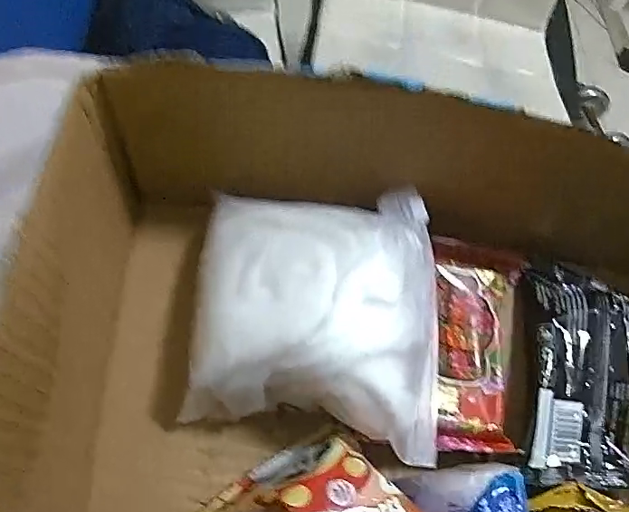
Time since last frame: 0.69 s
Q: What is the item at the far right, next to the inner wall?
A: A shiny black packet
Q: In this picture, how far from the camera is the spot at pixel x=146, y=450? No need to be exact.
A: That's 245 mm.
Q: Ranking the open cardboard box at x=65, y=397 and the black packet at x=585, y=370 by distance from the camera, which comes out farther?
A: The black packet, by depth.
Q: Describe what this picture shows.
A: An open cardboard box holds a plump white plastic bag alongside several shiny packets in red, black, blue and yellow.
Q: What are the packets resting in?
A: An open cardboard box
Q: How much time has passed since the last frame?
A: 0.69 s have passed since the last frame.
